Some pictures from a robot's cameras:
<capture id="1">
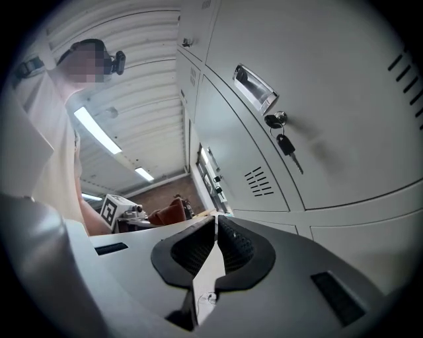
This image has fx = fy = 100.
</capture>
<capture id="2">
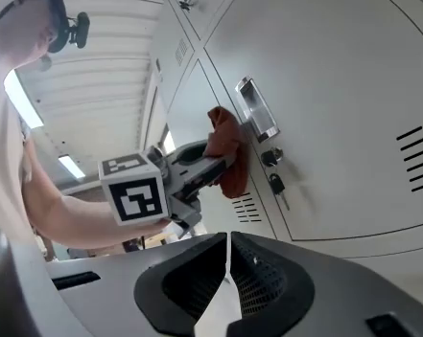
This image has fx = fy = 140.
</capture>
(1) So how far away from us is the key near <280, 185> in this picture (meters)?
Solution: ~0.17 metres
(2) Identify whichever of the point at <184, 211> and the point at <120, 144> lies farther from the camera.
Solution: the point at <120, 144>
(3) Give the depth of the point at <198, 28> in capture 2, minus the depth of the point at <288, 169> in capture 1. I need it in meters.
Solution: 0.13 metres
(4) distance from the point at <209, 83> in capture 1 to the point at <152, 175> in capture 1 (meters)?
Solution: ~3.96 metres
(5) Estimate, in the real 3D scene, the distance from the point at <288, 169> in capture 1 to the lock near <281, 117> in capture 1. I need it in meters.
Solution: ~0.08 metres
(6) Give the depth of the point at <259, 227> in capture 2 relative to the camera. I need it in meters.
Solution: ~0.26 metres
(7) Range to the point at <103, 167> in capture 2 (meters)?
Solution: ~0.15 metres
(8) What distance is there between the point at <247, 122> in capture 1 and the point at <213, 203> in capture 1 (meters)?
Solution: ~3.42 metres
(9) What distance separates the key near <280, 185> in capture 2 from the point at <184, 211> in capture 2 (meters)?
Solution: ~0.13 metres
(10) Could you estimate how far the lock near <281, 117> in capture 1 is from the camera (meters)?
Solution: ~0.11 metres
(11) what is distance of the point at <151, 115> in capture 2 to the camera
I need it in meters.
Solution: ~2.19 metres
